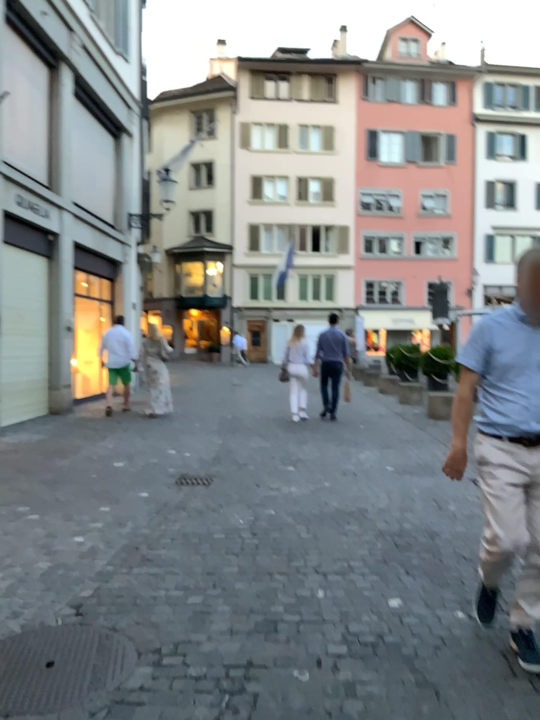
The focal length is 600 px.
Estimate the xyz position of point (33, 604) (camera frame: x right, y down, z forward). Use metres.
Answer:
(-1.19, 1.28, 3.05)

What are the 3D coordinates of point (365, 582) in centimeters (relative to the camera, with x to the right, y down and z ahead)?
(52, 124, 324)

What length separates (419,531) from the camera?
4105mm

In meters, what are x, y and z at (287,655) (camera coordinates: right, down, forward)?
(0.07, 1.26, 2.50)

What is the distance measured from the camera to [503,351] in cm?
253

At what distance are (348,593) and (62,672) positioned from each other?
1416mm

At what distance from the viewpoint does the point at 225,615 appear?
287cm

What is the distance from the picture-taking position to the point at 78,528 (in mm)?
4191

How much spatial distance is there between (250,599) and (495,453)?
1.43 m

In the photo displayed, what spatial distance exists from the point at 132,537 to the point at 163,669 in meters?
1.67

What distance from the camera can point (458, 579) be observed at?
3.30 m

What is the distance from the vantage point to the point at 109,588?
3.24m

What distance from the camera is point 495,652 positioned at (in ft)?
8.27

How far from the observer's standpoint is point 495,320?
103 inches

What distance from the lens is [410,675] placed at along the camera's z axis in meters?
2.33
